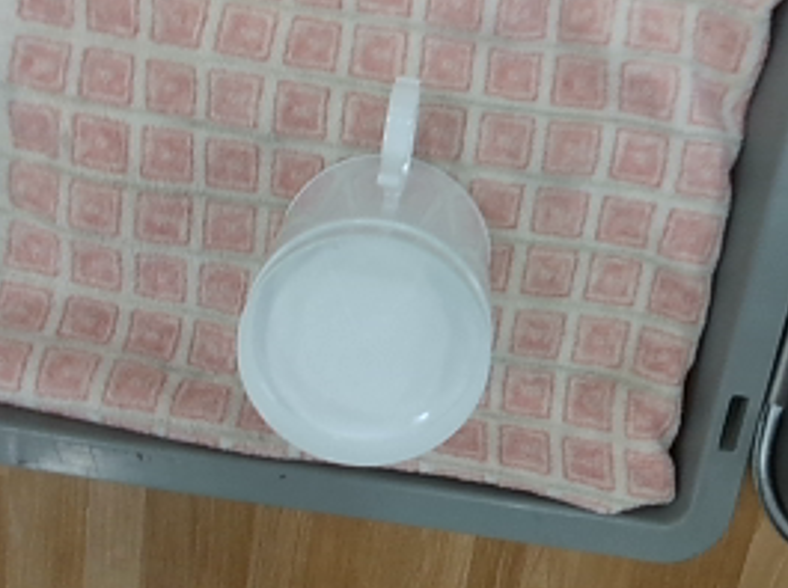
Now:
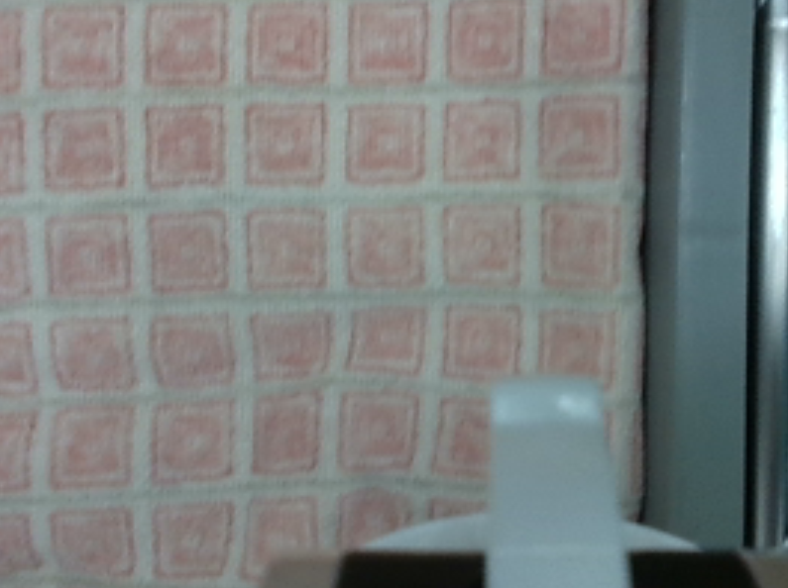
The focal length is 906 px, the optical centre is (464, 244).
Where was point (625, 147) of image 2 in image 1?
out of view
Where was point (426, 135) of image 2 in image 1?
out of view
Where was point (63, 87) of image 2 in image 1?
out of view
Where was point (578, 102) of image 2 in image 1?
out of view
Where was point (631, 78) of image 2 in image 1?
out of view
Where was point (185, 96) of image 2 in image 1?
out of view
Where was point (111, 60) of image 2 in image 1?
out of view
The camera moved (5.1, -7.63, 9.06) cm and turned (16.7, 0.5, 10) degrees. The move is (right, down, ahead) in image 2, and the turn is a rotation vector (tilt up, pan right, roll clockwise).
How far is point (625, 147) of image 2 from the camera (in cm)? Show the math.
In image 1: out of view, so can't triangulate
Depth ≈ 20.0 cm
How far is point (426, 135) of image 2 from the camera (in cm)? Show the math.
In image 1: out of view, so can't triangulate
Depth ≈ 20.7 cm
